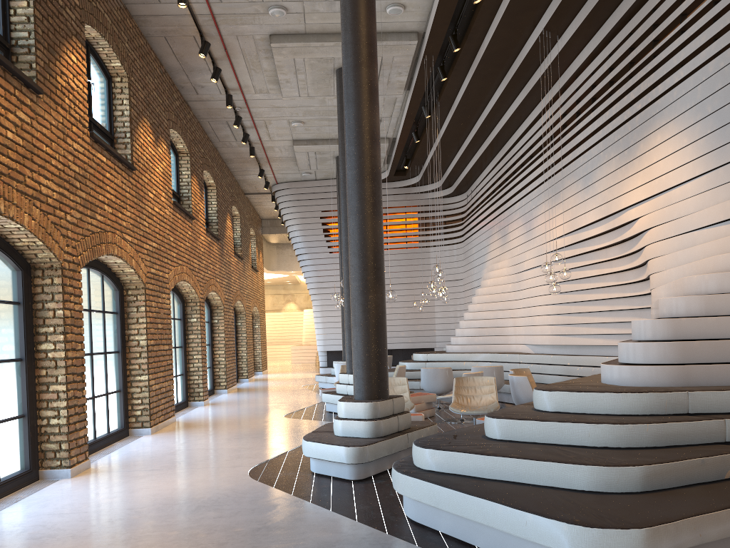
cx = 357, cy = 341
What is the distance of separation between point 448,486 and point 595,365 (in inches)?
271

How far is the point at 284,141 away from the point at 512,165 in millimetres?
5540

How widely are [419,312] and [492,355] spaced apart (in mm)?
6314

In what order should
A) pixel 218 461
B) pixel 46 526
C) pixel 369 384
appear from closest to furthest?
pixel 46 526, pixel 369 384, pixel 218 461

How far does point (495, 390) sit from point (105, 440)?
5262 millimetres

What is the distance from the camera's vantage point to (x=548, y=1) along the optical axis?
27.7 feet

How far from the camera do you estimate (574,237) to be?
9.78 m

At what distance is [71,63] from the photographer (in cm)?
694

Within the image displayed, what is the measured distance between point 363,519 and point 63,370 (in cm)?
372

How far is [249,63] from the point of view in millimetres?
10904

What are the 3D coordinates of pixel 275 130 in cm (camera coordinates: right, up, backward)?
(-190, 487, -1450)

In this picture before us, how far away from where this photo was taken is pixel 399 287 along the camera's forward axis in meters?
19.1

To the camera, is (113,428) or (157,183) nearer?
(113,428)

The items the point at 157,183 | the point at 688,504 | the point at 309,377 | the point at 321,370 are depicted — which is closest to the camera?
the point at 688,504

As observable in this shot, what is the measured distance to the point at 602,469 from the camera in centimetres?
382

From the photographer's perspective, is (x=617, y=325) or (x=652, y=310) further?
(x=617, y=325)

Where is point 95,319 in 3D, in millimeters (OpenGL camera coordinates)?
(-3492, 303, -8383)

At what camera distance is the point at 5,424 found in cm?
601

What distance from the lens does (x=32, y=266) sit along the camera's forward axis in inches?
257

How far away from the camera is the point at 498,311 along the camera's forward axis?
13318mm

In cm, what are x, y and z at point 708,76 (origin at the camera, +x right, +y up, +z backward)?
(343, 259, -615)

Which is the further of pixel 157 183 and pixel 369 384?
pixel 157 183

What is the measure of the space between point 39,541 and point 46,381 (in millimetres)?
2493
